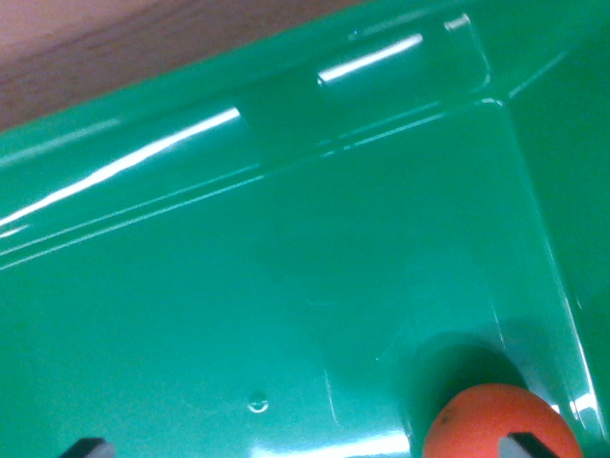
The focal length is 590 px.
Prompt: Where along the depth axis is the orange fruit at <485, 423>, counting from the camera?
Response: 26.6 cm

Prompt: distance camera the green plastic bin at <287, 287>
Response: 31.4 cm

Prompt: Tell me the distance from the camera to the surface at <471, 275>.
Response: 31.1 cm

